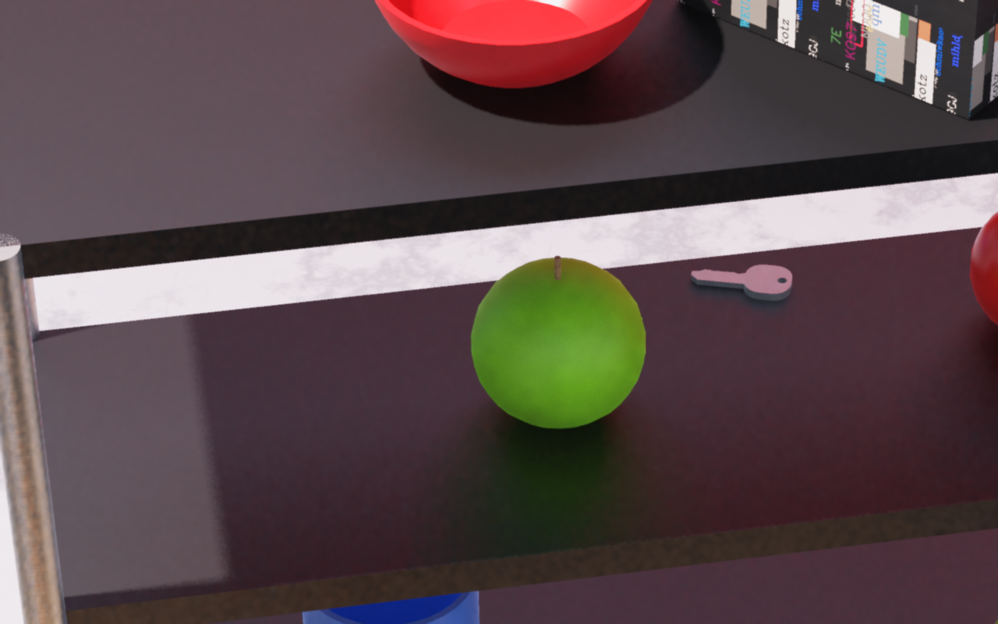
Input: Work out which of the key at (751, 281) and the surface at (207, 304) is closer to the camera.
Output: the key at (751, 281)
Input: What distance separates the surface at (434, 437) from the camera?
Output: 1.41 m
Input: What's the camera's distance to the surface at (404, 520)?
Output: 1.37 m
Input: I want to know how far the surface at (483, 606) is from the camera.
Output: 1.58 m
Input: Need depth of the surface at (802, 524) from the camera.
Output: 1.36 m
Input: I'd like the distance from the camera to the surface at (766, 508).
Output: 1.37 m
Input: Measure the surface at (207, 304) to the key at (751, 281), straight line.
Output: 1.63 m
